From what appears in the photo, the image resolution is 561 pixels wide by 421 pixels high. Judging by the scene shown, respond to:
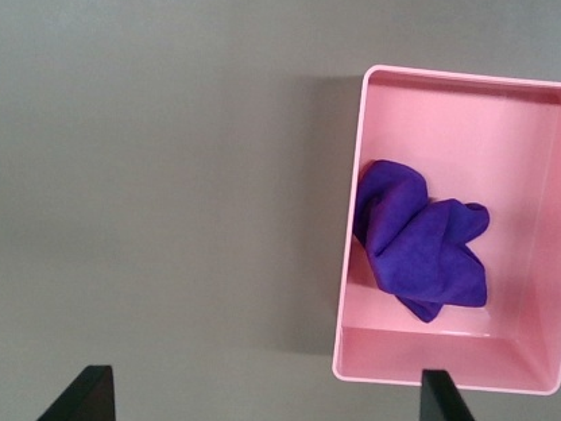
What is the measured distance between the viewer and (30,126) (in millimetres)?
597

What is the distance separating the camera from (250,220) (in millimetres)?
612

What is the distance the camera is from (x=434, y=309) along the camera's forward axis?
60.7 cm

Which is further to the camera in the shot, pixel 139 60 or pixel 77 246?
pixel 77 246

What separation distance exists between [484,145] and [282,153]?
22.8 cm

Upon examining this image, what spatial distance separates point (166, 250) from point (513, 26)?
464mm

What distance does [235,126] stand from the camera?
0.583m

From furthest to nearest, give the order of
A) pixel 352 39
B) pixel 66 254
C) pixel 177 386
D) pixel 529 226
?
pixel 177 386
pixel 66 254
pixel 529 226
pixel 352 39

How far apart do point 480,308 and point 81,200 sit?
492mm

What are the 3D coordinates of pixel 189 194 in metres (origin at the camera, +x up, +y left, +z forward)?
(0.018, 0.104, 0.607)

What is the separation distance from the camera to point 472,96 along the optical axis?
0.560 meters

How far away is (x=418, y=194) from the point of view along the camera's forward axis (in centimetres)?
55.6

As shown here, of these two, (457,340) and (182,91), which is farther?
(457,340)

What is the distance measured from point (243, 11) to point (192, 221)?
0.797ft

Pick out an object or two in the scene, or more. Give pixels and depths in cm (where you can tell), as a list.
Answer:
- cloth (418,243): 54.6 cm
- pink bin (487,84)

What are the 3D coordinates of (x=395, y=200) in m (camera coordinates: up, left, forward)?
(0.011, -0.122, 0.547)

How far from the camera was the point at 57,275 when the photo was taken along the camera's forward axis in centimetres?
64.4

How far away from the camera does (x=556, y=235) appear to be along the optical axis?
0.552 m
